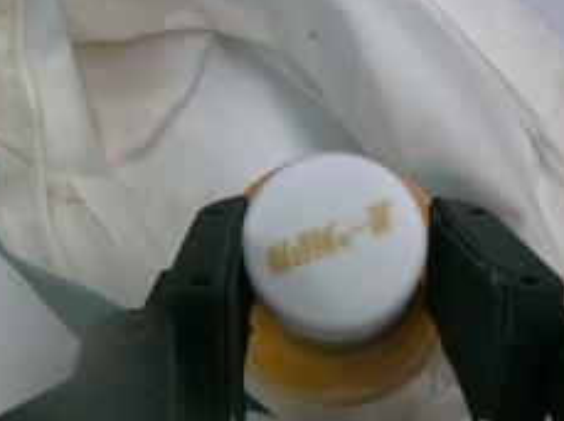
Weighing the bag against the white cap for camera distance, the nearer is the white cap.
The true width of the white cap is 3.0 cm.
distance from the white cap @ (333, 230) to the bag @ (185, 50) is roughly 19.5 cm
